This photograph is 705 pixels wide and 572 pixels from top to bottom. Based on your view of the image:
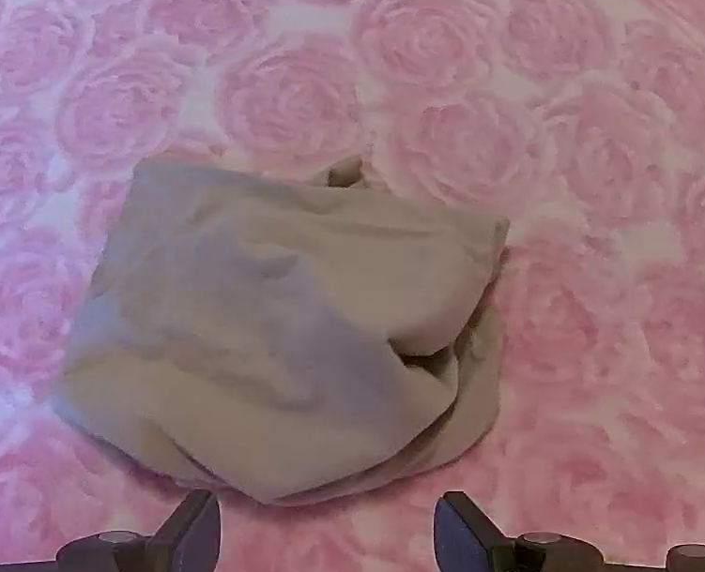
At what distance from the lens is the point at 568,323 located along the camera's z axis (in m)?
0.443

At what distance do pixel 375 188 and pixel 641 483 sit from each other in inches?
10.71

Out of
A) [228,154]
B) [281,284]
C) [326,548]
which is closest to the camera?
[326,548]

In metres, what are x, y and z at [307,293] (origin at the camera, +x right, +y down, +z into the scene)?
(-0.029, 0.004, 0.454)

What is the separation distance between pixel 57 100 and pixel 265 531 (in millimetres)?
425

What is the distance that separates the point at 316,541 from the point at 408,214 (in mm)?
227

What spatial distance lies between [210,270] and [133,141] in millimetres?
154

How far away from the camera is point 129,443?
407mm

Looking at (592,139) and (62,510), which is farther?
(592,139)

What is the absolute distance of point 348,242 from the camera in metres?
0.472

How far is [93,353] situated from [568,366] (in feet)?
1.032

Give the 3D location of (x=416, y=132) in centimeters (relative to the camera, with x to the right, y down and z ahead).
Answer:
(4.9, -11.7, 52.8)

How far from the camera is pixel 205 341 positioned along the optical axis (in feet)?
1.485

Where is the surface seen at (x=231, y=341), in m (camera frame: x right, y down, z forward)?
(-0.078, 0.036, 0.450)

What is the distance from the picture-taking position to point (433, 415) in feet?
1.243

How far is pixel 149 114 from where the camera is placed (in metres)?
0.562

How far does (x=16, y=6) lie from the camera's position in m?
0.664

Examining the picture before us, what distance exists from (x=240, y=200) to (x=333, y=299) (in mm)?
122

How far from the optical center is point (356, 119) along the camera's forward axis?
1.768ft

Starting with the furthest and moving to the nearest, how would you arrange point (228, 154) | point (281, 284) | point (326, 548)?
point (228, 154) → point (281, 284) → point (326, 548)

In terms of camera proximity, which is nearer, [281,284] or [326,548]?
[326,548]

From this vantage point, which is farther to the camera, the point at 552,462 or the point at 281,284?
the point at 281,284

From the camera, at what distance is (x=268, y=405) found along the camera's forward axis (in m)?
0.425
